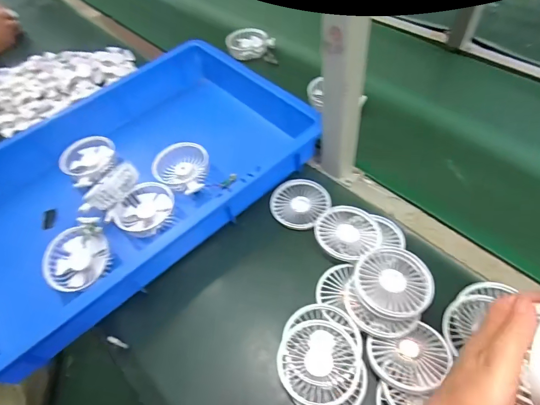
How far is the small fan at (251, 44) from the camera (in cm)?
79.5
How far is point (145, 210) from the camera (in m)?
0.535
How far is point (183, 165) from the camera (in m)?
0.567
